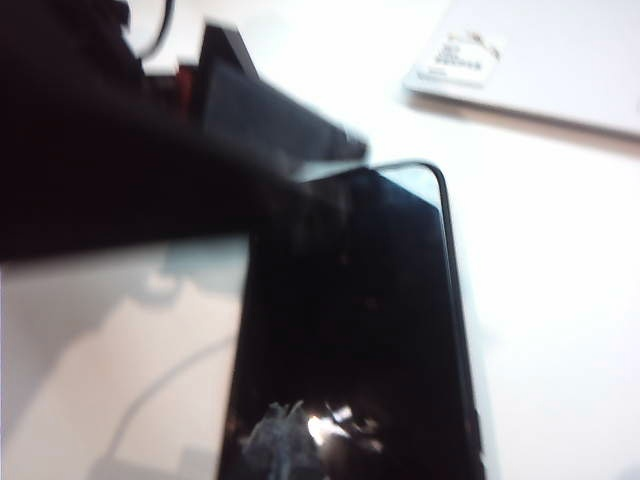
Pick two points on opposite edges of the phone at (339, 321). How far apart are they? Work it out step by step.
Physical size ≈ 7.9 cm
Opposite edges: (242, 321), (462, 321)
Size in the image = 462 - 242 = 220 px
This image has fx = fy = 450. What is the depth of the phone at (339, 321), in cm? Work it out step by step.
Distance = focal length * physical size / size in the image = 450 * 7.9 / 220 = 16.2 cm
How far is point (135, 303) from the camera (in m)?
0.20
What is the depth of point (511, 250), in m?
0.16
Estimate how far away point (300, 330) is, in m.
0.16
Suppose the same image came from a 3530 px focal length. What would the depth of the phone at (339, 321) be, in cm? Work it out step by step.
Distance = focal length * physical size / size in the image = 3530 * 7.9 / 220 = 126.8 cm
